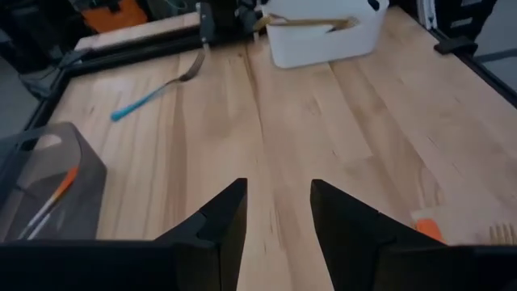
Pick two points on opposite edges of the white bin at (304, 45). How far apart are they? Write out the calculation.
True size ~ 18.3 cm
Edge pixels: (268, 33), (378, 33)
Size in the image = 378 - 268 = 110 px
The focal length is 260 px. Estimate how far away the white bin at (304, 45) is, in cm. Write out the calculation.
Depth = focal length * true size / size in the image = 260 * 18.3 / 110 = 43.3 cm
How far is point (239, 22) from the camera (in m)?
0.537
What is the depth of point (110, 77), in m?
0.546
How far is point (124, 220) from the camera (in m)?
0.327
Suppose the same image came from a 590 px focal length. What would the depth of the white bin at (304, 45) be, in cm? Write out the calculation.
Depth = focal length * true size / size in the image = 590 * 18.3 / 110 = 98.2 cm
